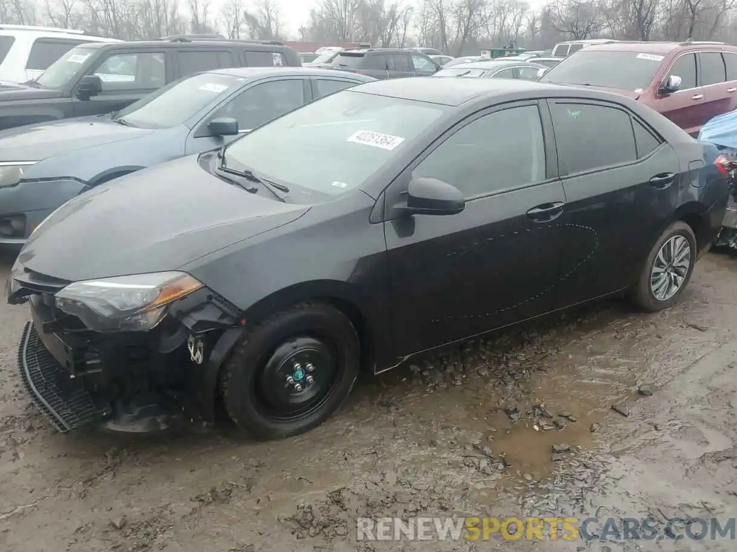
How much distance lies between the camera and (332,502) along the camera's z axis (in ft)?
8.65

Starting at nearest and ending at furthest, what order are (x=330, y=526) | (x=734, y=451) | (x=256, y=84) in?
(x=330, y=526) < (x=734, y=451) < (x=256, y=84)

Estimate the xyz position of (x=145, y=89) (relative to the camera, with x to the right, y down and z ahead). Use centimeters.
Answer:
(-269, -224, 749)

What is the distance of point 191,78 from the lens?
6032 millimetres

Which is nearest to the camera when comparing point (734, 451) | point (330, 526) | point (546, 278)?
point (330, 526)

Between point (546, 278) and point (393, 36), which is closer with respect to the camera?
point (546, 278)

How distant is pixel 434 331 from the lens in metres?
3.27

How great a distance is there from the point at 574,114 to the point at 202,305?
2.49 metres

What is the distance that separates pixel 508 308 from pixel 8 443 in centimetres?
261

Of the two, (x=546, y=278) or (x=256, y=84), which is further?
(x=256, y=84)

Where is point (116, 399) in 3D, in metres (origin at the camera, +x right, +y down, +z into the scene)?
(-1.07, 0.52, 2.65)

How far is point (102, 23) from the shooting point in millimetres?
49531

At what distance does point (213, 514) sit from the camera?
2537 millimetres

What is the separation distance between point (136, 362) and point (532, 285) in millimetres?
2170

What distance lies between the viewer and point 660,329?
429 cm

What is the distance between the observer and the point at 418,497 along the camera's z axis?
8.76 ft

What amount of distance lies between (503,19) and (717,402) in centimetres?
6541

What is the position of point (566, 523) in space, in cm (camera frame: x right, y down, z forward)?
(82, 103, 259)

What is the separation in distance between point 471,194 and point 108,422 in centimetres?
203

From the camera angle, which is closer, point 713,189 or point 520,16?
point 713,189

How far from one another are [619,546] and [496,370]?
4.43 ft

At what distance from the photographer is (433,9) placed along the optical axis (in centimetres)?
5927

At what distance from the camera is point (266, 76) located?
18.9ft
